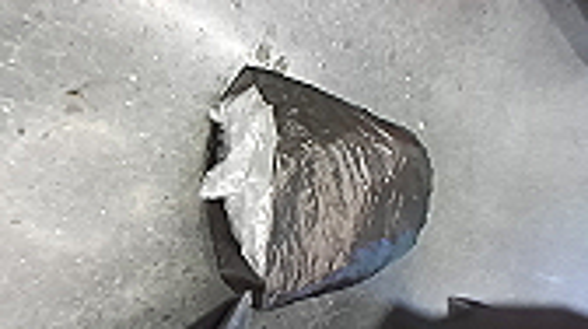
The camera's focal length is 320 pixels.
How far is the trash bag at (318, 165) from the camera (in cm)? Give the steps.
Physical size: about 27.3 cm
Edge pixels: (302, 298), (328, 93)
Size in the image = sqrt((328 - 302)^2 + (298 - 93)^2) = 207 px
Depth = focal length * physical size / size in the image = 320 * 27.3 / 207 = 42.2 cm
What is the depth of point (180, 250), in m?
0.51
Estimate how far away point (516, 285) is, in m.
0.99
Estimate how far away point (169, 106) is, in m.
0.49
